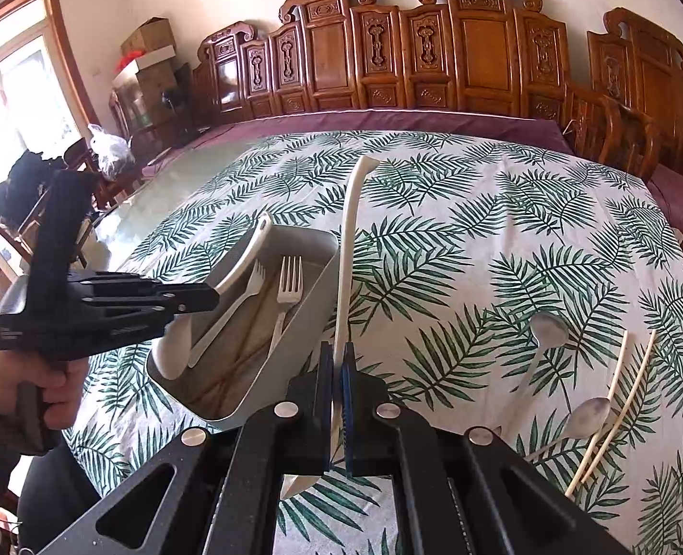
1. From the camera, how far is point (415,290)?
Looks like 11 inches.
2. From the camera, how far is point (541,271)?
Looks like 11 inches.
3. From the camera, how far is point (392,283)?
Looks like 12 inches.
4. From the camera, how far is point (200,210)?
Looks like 20 inches.
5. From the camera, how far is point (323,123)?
Looks like 43 inches.
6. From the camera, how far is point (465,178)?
Looks like 17 inches.
